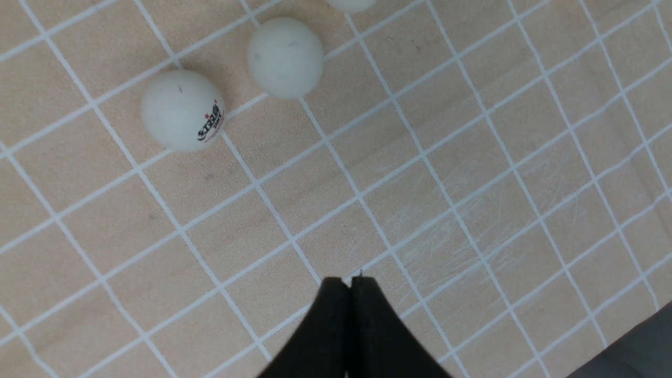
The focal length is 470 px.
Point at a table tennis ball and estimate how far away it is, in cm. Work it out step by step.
Position in the image: (285, 55)
Opposite edges: (247, 58), (323, 58)
Size in pixels = 323 − 247 = 76 px
Real size ≈ 3.8 cm
Depth = focal length × real size / size in pixels = 470 × 3.8 / 76 = 23.5 cm
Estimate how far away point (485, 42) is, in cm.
29.3
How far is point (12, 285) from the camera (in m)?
0.244
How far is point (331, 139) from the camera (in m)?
0.276
